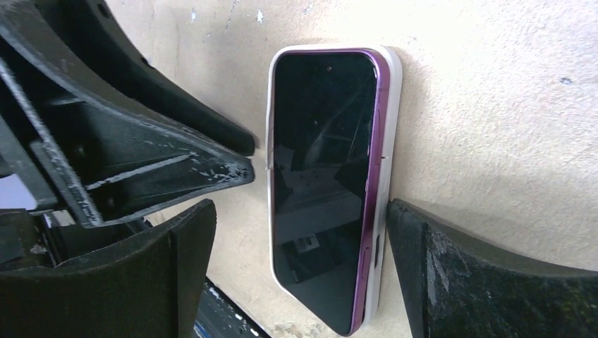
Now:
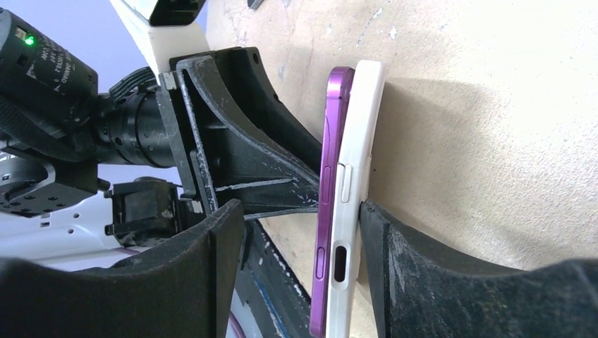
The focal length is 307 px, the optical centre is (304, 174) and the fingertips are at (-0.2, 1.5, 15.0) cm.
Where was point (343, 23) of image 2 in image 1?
[206, 7]
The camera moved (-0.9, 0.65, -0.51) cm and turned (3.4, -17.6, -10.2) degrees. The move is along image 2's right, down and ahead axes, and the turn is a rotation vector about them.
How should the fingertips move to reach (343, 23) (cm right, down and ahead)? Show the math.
In image 1: (206, 7)
Lens distortion: small
With the camera's turn undone = (206, 7) rotated by (-3.4, 17.6, 10.2) degrees = (332, 29)
Parallax in x = 332 - 343 = -11 px
Pixels from centre = 332 - 304 = 28 px
Depth = (focal length * move right - pixels from centre * move ahead) / parallax = (307 * (-0.9) - 28 * (-0.51)) / (-11) = (-276.3 - (-14.28)) / (-11) = -262.02 / (-11) = 23.8 cm
Right of the camera = (x - centre x) * depth / focal length = (343 - 304) * 23.8 / 307 = 3.0 cm
Down from the camera = (y - centre y) * depth / focal length = (23 - 174) * 23.8 / 307 = -11.7 cm
Offset = (right, down, depth) - fingertips = (3.0, -11.7, 23.8) - (-0.2, 1.5, 15.0) = (3.2, -13.2, 8.8) cm
Between the fingers? no
